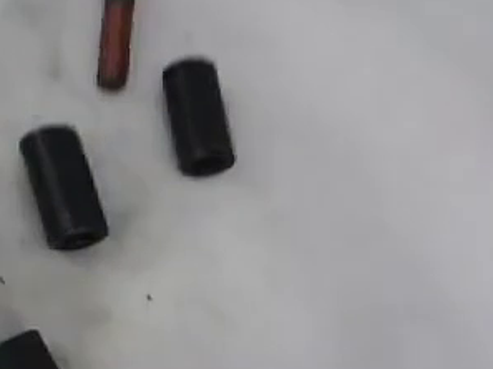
- Give me a length estimate for the sleeves. (Unit: m) Leave out the unit.
= 0.035
- I'm wondering how far the counter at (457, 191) is from the sleeves at (62, 185). (Unit: m) Leave out the unit.
= 0.140
- Give your best guess for how wide the sleeves is. (Unit: m) Leave out the unit.
= 0.017
- Which lies at the greater depth: the sleeves or the counter?
= counter
